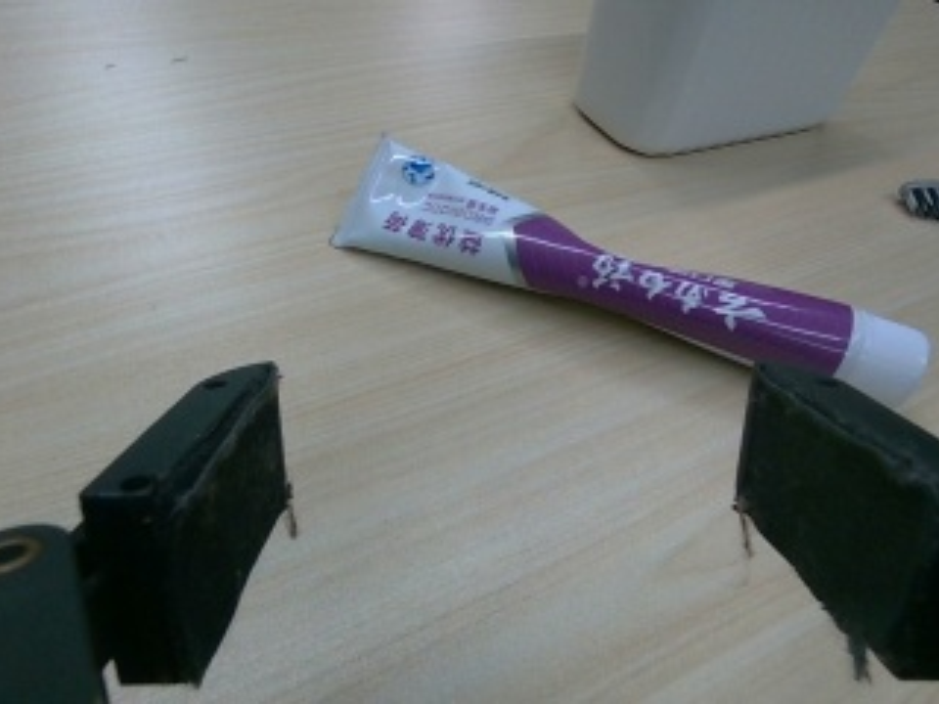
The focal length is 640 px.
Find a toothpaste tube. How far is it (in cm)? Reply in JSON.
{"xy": [426, 215], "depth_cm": 22.2}
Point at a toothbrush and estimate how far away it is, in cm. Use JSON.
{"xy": [937, 198], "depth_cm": 29.9}
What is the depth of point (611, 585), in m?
0.156
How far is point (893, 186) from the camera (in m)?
0.321
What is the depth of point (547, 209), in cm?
26.8
